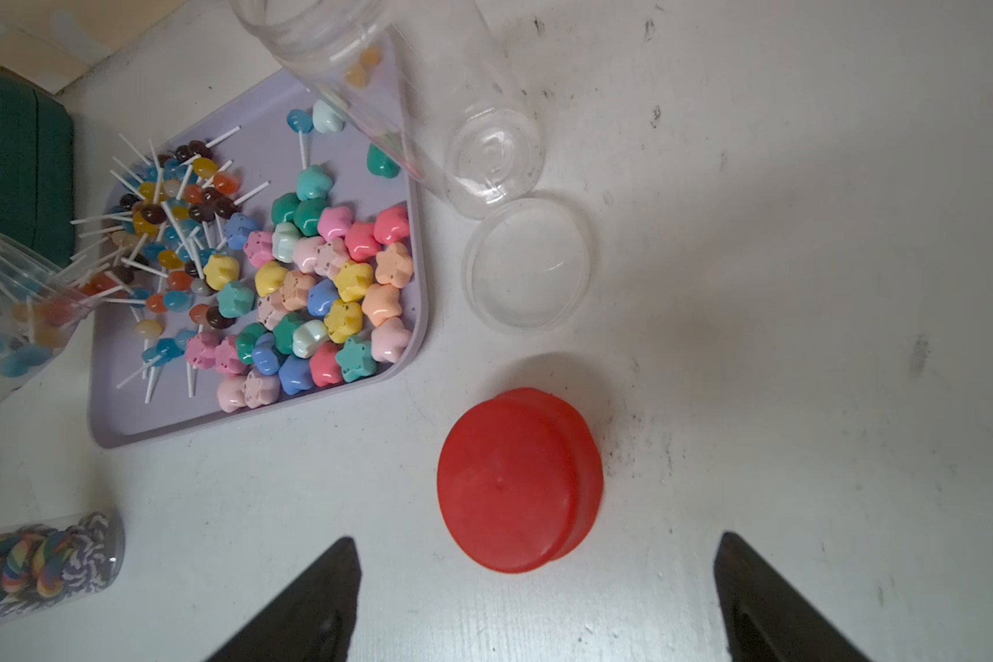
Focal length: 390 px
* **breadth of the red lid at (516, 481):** 7.2 cm.
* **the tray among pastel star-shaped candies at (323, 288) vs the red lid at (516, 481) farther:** The tray among pastel star-shaped candies.
